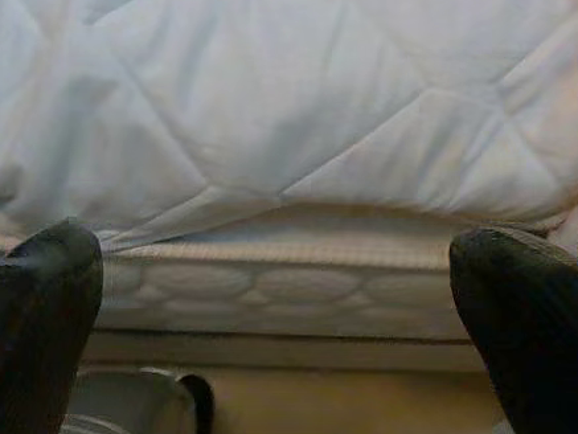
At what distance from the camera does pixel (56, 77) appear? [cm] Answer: Approximately 23.2 cm
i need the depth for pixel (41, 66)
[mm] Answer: Approximately 231 mm
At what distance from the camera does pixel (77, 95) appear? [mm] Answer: Approximately 234 mm
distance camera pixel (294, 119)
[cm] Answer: Approximately 24.8 cm
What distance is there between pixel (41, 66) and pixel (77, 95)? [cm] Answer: Approximately 2.1 cm
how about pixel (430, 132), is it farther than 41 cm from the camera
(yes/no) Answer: No
